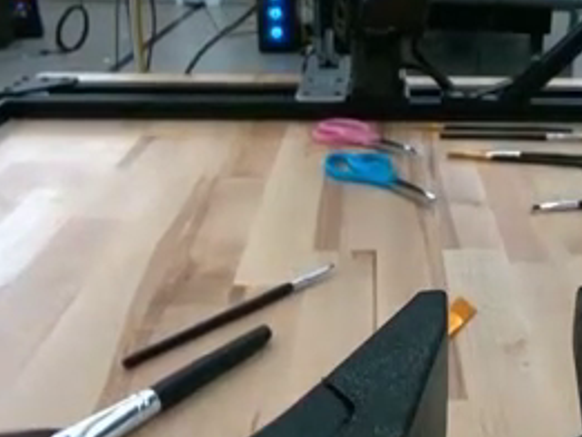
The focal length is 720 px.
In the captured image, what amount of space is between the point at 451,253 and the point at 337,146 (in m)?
0.222

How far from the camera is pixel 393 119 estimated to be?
0.726m

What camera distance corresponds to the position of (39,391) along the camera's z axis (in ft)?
1.230

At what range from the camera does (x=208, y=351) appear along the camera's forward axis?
393 mm

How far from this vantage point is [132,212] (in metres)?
0.554

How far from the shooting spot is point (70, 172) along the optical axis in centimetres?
63.3

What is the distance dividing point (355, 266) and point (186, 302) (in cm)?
10.4

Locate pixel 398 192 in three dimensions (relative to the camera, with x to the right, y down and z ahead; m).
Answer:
(0.084, -0.020, 0.562)

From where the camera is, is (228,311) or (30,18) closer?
(228,311)

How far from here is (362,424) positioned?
6.6 centimetres

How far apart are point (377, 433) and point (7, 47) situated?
4.466 metres

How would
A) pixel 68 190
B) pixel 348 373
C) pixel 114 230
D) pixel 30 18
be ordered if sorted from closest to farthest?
pixel 348 373 < pixel 114 230 < pixel 68 190 < pixel 30 18

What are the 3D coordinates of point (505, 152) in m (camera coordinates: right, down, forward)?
(0.192, -0.059, 0.629)

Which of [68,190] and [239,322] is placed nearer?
[239,322]

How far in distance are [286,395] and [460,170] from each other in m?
0.310

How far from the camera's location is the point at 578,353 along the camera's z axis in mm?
96

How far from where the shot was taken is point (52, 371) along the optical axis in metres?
0.389

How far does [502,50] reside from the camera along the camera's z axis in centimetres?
113.5

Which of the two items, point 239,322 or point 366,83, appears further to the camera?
point 366,83

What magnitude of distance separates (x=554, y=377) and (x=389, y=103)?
1.399 ft

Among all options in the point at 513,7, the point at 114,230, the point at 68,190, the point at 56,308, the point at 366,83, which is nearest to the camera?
the point at 56,308

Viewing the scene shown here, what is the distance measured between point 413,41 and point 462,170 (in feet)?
0.571

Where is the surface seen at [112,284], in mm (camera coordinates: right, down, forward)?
(-103, 39, 464)
